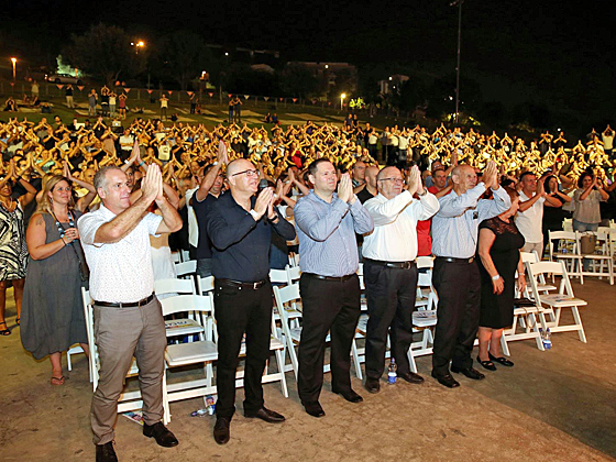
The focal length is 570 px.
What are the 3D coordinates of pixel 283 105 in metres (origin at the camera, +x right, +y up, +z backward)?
(-2.10, 10.66, -48.38)

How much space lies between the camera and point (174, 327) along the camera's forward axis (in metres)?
5.32

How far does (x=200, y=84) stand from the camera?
65153 millimetres

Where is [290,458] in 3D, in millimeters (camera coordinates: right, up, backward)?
(-118, -1573, -3958)

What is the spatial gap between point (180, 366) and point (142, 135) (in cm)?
1165

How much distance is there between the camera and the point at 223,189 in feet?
22.3

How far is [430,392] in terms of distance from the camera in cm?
514

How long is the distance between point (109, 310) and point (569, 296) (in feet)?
18.0

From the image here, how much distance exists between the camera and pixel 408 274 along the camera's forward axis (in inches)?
200

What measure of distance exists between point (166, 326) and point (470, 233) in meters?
2.99

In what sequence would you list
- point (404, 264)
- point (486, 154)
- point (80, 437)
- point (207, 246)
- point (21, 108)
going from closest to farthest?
point (80, 437) < point (404, 264) < point (207, 246) < point (486, 154) < point (21, 108)

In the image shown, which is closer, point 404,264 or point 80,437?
point 80,437

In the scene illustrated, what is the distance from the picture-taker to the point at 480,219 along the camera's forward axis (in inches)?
225

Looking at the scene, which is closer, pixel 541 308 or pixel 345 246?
pixel 345 246

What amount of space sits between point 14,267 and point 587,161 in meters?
19.6

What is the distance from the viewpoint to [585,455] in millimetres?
4038

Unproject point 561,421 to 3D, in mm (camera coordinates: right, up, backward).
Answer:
(2023, -1523, -4590)

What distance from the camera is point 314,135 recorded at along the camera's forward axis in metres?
20.5

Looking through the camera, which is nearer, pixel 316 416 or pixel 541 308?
pixel 316 416

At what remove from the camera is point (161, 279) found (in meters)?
5.42

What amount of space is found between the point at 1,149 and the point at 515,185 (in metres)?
12.1

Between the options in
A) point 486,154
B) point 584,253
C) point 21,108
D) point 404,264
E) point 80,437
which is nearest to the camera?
point 80,437

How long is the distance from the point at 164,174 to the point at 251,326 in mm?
5696
